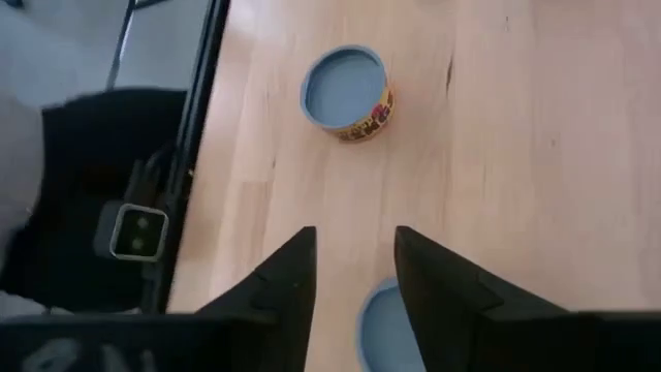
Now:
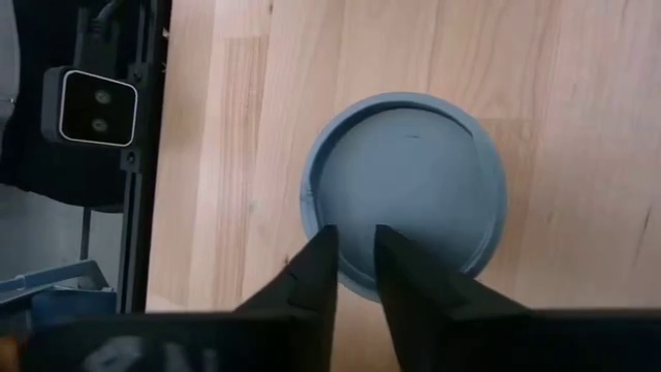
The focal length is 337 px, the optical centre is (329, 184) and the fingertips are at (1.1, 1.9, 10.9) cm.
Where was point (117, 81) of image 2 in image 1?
[154, 209]
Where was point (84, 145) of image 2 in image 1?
[123, 258]
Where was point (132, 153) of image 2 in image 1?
[153, 264]
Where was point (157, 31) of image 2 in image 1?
[185, 171]
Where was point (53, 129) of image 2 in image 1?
[105, 247]
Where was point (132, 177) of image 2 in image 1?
[151, 283]
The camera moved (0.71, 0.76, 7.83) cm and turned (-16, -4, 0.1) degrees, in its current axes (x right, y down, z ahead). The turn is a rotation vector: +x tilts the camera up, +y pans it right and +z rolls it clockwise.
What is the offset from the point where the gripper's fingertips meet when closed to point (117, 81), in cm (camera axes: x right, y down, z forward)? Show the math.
In image 1: (154, 209)
Lens distortion: small
With the camera's turn undone = (154, 209) rotated by (16, 4, -0.1) degrees = (180, 115)
Shift in x = 180 − 117 = 63 px
Pixels from centre = 180 − 329 = -149 px
Depth = (focal length × move right − pixels from centre × move ahead) / shift = (337 × 0.71 − (-149) × 7.83) / 63 = (239.27 − (-1166.67)) / 63 = 1405.94 / 63 = 22.3 cm
Right of the camera ≈ -14.2 cm
Down from the camera ≈ -7.0 cm
Offset = (right, down, depth) − fingertips = (-14.2, -7.0, 22.3) − (1.1, 1.9, 10.9) = (-15.3, -8.9, 11.4) cm
If I closed now, would that point be between the fingertips? no
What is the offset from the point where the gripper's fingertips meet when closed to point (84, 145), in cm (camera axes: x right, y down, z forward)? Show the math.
In image 1: (123, 258)
Lens distortion: small
With the camera's turn undone = (123, 258) rotated by (16, 4, -0.1) degrees = (158, 162)
Shift in x = 158 − 84 = 74 px
Pixels from centre = 158 − 329 = -171 px
Depth = (focal length × move right − pixels from centre × move ahead) / shift = (337 × 0.71 − (-171) × 7.83) / 74 = (239.27 − (-1338.93)) / 74 = 1578.2 / 74 = 21.3 cm
Right of the camera ≈ -15.7 cm
Down from the camera ≈ -2.5 cm
Offset = (right, down, depth) − fingertips = (-15.7, -2.5, 21.3) − (1.1, 1.9, 10.9) = (-16.8, -4.4, 10.4) cm
If I closed now, would that point be between the fingertips? no
